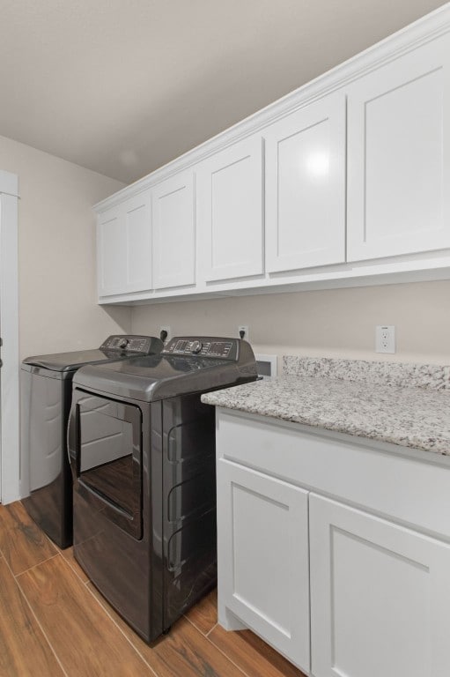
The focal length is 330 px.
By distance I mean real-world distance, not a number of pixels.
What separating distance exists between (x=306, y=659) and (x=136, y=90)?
8.12 feet

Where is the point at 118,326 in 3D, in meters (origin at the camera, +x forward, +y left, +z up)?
(2.81, 0.91, 0.10)

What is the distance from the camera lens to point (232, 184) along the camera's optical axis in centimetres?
161

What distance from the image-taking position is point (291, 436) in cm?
102

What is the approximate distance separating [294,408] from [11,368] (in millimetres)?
1991

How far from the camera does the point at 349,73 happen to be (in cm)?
122

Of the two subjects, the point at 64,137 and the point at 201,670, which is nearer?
the point at 201,670

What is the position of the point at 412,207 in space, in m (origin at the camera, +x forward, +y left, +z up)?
(1.11, -0.64, 0.44)

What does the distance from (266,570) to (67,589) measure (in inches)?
38.0

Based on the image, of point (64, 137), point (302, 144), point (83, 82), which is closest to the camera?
point (302, 144)

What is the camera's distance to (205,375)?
1371 mm

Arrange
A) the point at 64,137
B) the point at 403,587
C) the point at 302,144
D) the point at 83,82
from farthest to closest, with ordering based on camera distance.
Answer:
the point at 64,137
the point at 83,82
the point at 302,144
the point at 403,587

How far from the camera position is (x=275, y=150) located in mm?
1447

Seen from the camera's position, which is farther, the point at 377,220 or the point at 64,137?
the point at 64,137

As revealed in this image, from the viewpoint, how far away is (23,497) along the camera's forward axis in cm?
205

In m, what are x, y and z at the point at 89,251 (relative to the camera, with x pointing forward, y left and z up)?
(2.58, 1.07, 0.68)

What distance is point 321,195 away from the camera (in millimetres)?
1309

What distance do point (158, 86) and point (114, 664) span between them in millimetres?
2452

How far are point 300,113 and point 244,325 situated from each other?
1.11 m

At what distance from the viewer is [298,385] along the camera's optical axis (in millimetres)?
1440

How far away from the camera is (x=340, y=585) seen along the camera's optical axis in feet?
3.03

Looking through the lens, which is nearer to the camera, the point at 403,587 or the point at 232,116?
the point at 403,587

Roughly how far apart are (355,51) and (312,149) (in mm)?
558
